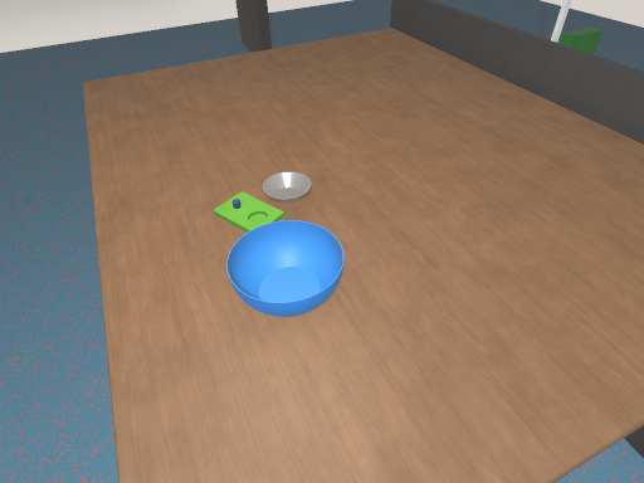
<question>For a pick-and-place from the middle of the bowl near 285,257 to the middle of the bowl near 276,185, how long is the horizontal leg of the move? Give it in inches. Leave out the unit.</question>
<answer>9.4</answer>
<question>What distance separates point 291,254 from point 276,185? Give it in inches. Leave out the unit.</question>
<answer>8.0</answer>
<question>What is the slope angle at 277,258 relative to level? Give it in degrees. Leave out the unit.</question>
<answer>45</answer>
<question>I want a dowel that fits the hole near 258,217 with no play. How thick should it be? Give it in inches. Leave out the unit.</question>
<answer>1.4</answer>
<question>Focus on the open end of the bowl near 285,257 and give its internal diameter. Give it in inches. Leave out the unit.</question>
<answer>6.3</answer>
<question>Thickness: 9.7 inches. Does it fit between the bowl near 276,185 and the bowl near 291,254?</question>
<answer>No</answer>
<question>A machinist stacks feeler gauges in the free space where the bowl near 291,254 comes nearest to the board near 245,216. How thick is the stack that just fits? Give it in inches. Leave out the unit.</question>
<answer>2.6</answer>
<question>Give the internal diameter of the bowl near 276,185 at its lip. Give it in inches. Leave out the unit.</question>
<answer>3.4</answer>
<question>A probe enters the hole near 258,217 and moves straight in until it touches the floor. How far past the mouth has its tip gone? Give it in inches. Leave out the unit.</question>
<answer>0.3</answer>
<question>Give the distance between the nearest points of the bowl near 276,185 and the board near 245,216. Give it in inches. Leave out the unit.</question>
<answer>0.6</answer>
